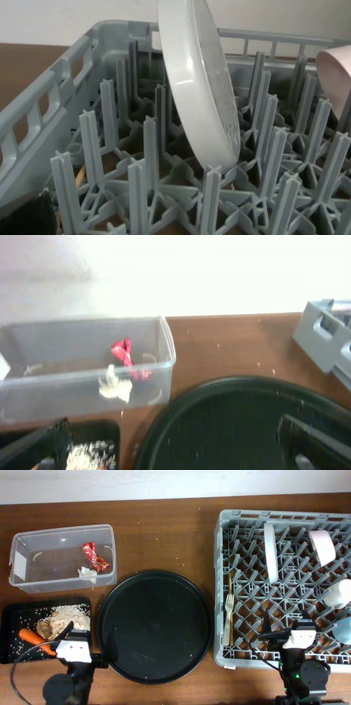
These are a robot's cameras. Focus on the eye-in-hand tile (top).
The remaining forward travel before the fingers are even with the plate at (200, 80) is thirteen centimetres.
